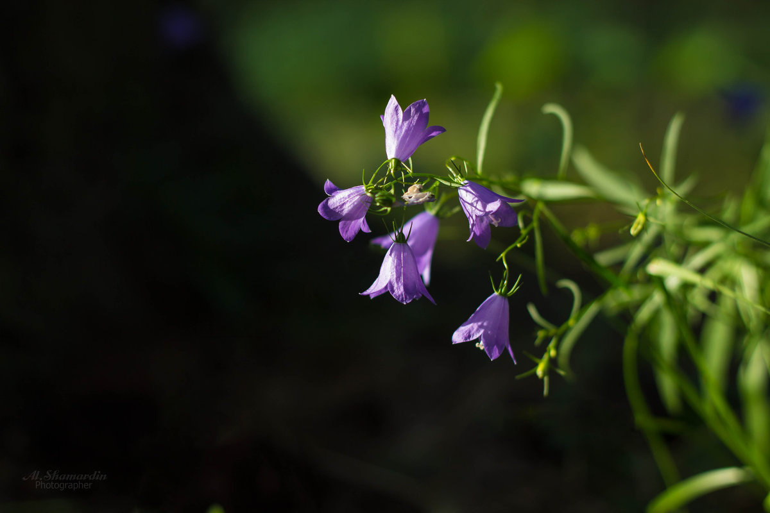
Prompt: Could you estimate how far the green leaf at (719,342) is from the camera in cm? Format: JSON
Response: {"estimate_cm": 24.1}

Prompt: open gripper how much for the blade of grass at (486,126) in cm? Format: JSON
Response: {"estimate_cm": 0.2}

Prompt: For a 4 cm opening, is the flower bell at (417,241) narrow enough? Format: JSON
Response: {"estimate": true}

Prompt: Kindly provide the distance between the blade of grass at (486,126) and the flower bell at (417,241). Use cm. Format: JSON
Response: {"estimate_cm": 3.2}

